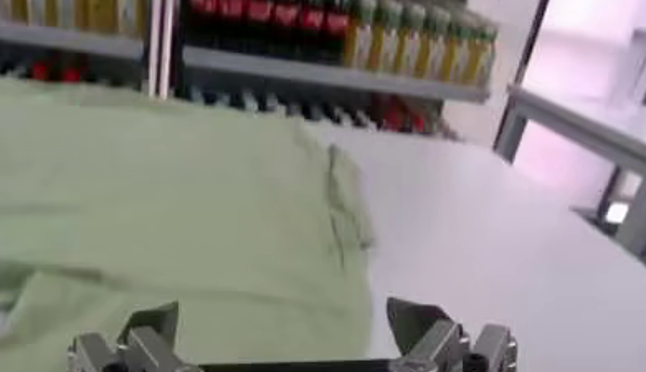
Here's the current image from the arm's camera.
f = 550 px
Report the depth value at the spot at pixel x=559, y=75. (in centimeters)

It's about 243.5 centimeters away.

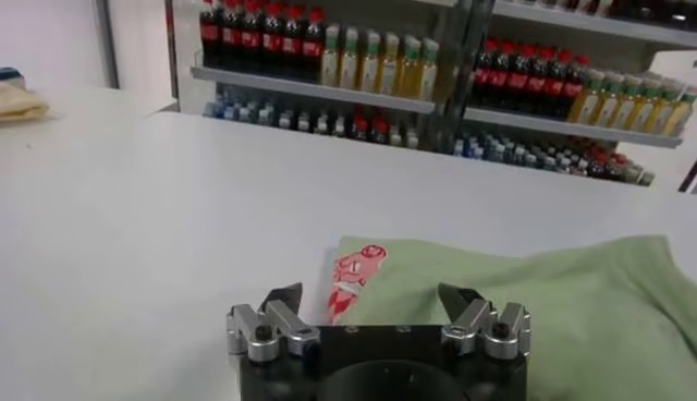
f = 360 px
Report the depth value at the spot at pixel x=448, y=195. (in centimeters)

It's about 45.2 centimeters away.

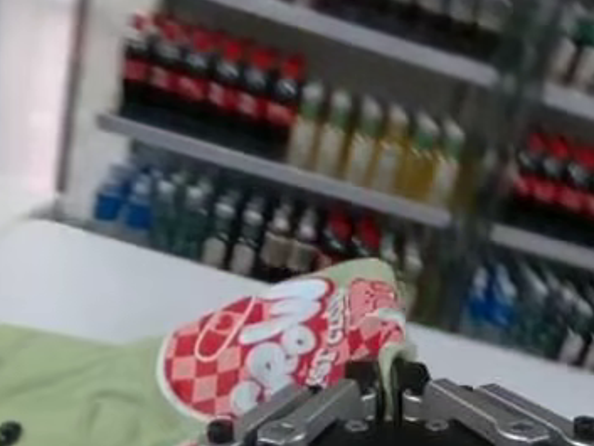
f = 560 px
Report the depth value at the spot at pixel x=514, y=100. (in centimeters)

It's about 119.1 centimeters away.

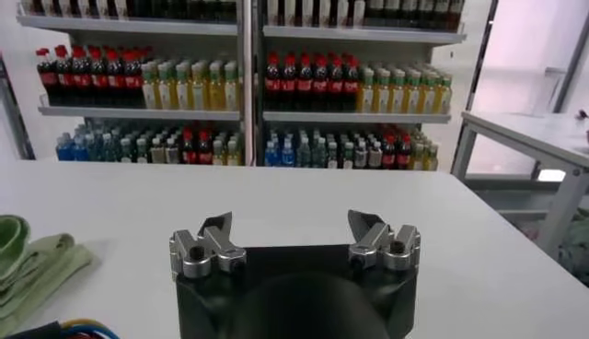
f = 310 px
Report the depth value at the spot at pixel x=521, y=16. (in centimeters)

It's about 187.5 centimeters away.

